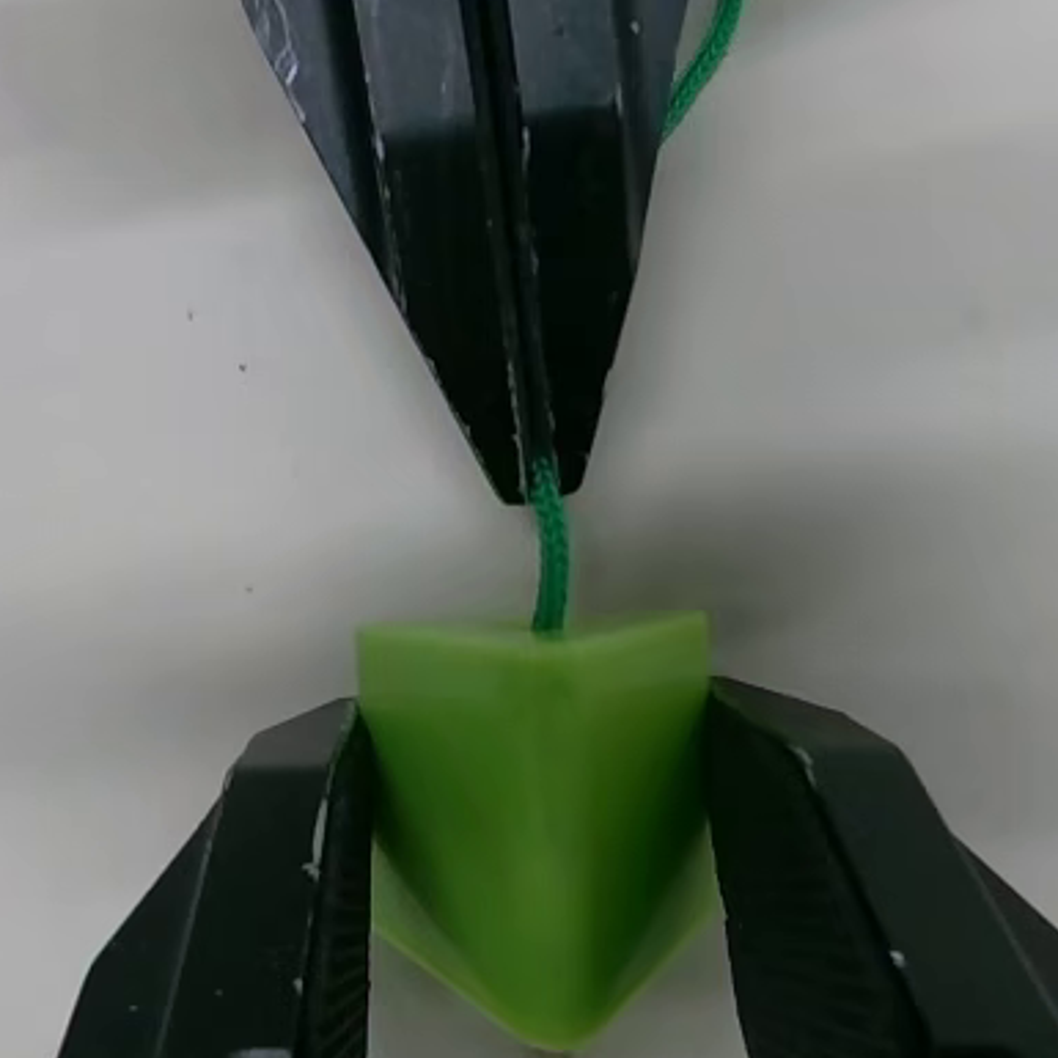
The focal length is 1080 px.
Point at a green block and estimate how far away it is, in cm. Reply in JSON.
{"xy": [545, 861], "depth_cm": 8.1}
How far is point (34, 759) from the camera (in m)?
0.107
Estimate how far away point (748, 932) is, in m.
0.084
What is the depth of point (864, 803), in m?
0.069
